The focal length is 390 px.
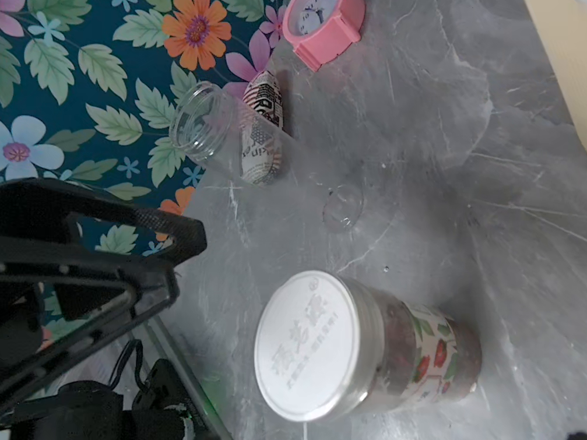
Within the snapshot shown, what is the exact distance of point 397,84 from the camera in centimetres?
41.9

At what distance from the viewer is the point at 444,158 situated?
1.143ft

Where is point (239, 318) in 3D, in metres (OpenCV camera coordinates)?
(-0.057, 0.107, 0.477)

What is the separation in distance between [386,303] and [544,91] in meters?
0.241

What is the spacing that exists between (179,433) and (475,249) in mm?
358

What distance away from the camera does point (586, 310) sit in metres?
0.230

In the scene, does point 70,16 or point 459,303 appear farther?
point 70,16

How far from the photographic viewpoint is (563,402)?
8.84 inches

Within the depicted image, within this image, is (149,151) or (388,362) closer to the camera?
(388,362)

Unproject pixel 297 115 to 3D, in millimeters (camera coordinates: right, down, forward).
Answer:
(10, -126, 520)

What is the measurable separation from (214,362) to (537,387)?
0.355 meters

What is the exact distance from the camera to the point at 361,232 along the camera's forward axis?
1.280ft

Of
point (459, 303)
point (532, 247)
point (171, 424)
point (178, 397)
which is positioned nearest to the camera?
point (532, 247)

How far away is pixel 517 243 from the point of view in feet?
0.908

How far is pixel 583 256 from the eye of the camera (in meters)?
0.241

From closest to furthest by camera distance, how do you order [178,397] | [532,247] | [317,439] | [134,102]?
[532,247] → [317,439] → [178,397] → [134,102]

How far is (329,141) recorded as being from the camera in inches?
18.30

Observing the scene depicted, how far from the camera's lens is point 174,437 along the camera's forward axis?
0.440 m

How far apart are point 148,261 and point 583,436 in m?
0.160

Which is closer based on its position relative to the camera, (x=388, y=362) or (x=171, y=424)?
(x=388, y=362)

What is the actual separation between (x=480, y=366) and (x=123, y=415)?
0.336 metres

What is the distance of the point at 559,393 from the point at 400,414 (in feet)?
0.404

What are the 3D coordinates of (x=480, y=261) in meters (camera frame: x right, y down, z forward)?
(0.152, 0.032, 0.293)
